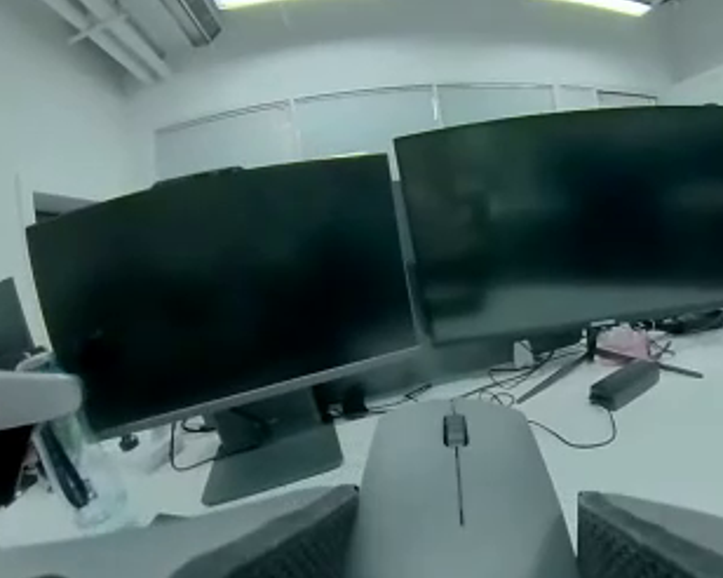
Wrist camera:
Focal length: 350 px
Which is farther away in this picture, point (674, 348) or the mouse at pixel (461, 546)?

Point (674, 348).

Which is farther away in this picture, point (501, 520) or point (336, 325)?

Point (336, 325).

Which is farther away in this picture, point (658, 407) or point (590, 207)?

Point (590, 207).

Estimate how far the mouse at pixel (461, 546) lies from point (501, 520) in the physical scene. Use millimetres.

12 mm.

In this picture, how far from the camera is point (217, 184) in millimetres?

489 mm.

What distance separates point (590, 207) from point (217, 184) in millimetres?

547 mm.

